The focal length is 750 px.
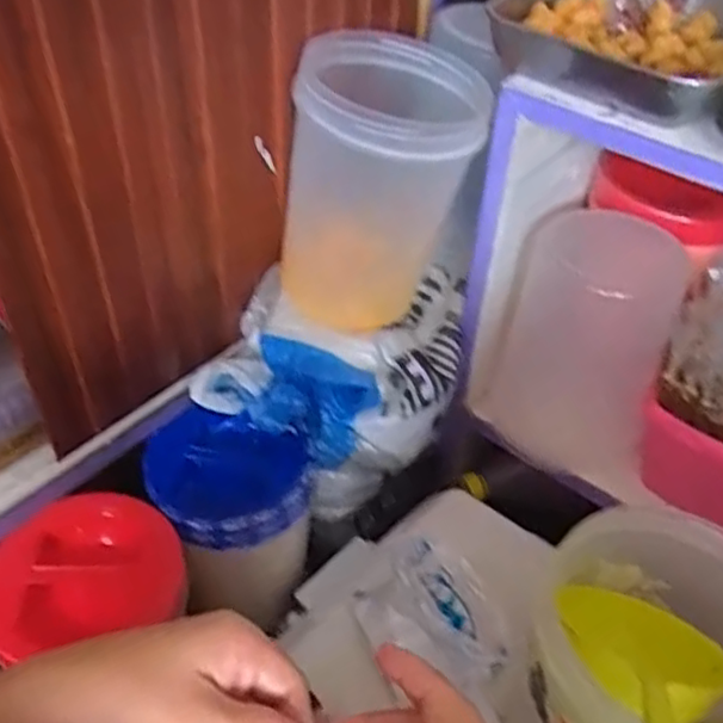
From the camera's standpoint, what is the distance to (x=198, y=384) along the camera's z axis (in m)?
0.751

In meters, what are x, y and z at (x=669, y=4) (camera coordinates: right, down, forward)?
(0.274, -0.318, 0.670)

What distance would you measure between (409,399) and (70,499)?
32.6 cm

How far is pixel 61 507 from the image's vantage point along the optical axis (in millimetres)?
669

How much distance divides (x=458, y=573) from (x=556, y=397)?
0.911ft

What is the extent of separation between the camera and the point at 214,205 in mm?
693

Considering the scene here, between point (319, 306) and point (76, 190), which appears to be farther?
point (319, 306)

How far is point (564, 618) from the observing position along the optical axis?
522 mm

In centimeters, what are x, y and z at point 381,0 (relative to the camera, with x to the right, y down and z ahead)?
(1.9, -35.2, 73.4)

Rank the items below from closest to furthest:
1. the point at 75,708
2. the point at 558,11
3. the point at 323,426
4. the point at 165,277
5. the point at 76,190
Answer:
the point at 75,708 → the point at 76,190 → the point at 558,11 → the point at 165,277 → the point at 323,426

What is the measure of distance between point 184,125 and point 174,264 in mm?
132

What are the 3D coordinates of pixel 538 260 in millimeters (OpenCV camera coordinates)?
(172, -98, 732)

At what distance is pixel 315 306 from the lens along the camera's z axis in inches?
29.46

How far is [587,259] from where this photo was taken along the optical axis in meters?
0.740

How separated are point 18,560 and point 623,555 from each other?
497 mm

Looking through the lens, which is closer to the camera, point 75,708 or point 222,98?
point 75,708

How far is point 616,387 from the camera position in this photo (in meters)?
0.826

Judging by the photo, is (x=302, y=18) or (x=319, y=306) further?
(x=319, y=306)

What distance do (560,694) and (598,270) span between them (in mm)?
398

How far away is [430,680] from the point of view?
0.296 metres

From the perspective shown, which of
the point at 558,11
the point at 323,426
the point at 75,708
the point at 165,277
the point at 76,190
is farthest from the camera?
the point at 323,426

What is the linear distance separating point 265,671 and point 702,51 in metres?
0.590

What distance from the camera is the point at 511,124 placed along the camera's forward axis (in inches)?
24.24
